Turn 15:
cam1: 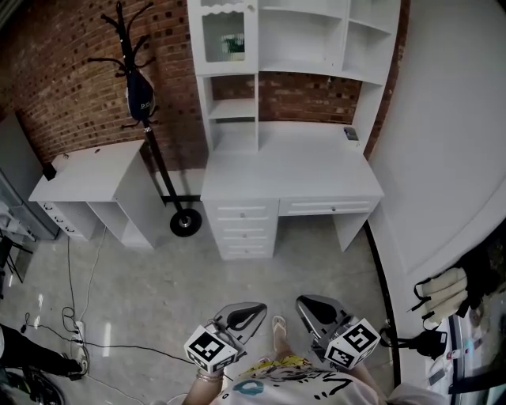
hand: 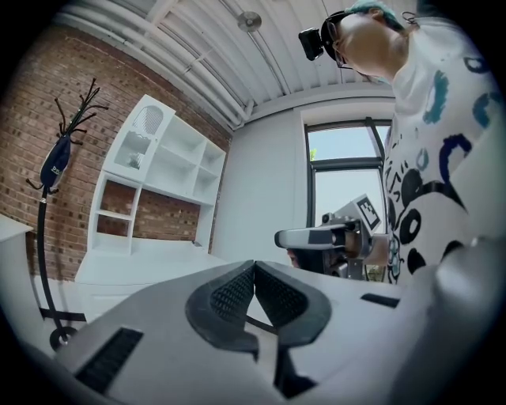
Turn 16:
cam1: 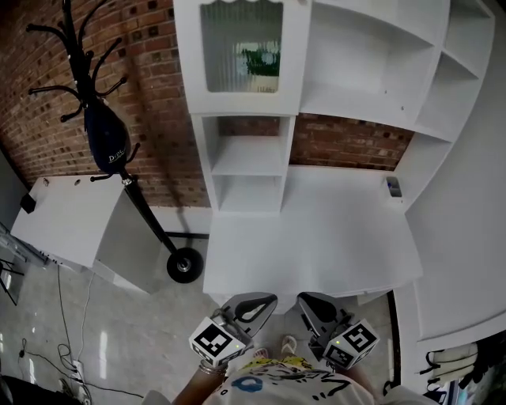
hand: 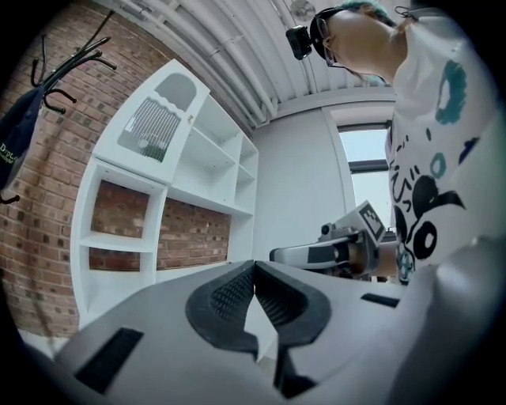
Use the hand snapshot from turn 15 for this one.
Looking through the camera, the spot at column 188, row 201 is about one hundred twenty-six centimetres away.
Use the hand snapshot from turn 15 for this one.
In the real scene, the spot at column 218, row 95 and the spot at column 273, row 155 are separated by one hundred fourteen centimetres, point to point.
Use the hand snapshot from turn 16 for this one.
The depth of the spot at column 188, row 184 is seventy-four centimetres.
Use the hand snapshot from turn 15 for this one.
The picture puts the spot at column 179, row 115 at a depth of one hundred eight centimetres.
